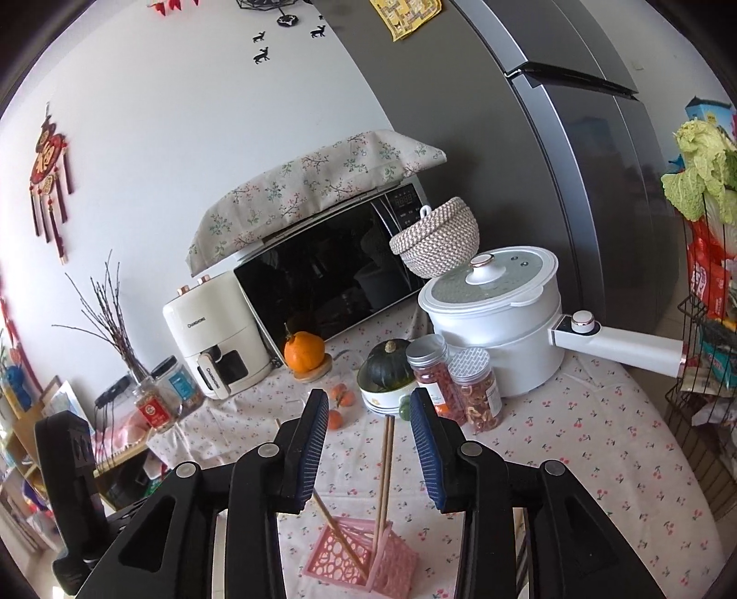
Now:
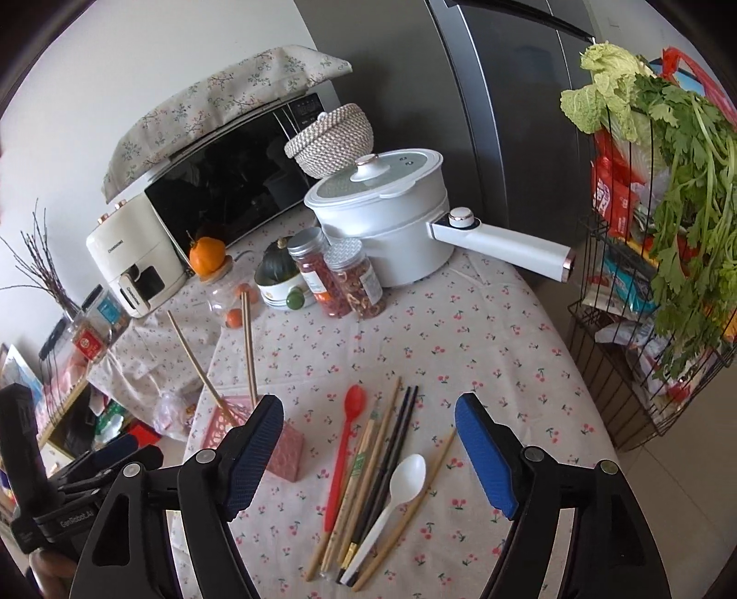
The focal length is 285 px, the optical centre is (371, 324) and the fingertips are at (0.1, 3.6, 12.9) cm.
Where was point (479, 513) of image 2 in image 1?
out of view
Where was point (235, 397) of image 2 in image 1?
[349, 519]
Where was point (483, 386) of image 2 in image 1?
[608, 493]
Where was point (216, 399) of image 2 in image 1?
[327, 518]
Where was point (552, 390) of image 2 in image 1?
[667, 486]
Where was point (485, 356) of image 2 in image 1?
[607, 463]
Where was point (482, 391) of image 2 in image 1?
[606, 499]
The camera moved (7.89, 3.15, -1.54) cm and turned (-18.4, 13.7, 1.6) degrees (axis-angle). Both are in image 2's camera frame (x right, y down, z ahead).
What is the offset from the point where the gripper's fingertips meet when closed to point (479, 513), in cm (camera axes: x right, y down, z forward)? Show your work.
In image 1: out of view, so can't triangulate
Depth by eye ≈ 21.4 cm
Right of the camera ≈ 10.4 cm
Down from the camera ≈ 18.2 cm
Offset = (right, down, depth) − fingertips = (10.4, 18.2, 21.4) − (0.1, 3.6, 12.9) = (10.3, 14.6, 8.5) cm
If I closed now, would that point be between the fingertips? no
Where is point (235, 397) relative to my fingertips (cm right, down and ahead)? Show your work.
In image 1: (349, 519)
Lens distortion: too large to triangulate
Depth by eye ≈ 29.0 cm
Right of the camera ≈ -15.5 cm
Down from the camera ≈ 8.3 cm
Offset = (right, down, depth) − fingertips = (-15.5, 8.3, 29.0) − (0.1, 3.6, 12.9) = (-15.6, 4.7, 16.1) cm
If I closed now, would that point be between the fingertips? no
